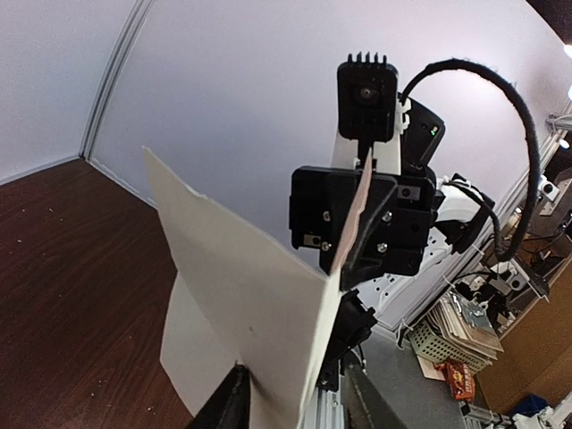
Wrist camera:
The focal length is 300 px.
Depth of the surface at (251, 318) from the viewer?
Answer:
8.1 cm
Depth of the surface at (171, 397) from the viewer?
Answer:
33.6 cm
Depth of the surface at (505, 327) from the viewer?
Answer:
267.2 cm
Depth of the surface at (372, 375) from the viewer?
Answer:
58.4 cm
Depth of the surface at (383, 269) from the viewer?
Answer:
19.6 cm
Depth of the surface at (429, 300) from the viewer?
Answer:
73.2 cm
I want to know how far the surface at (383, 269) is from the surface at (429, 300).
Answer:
63.9 cm
